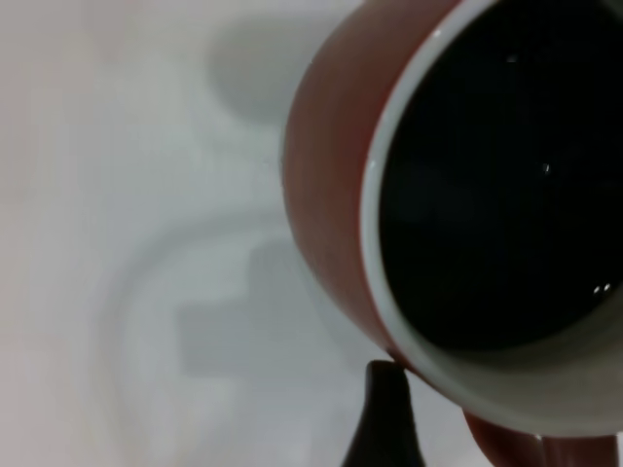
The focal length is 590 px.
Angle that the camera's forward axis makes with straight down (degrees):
13°
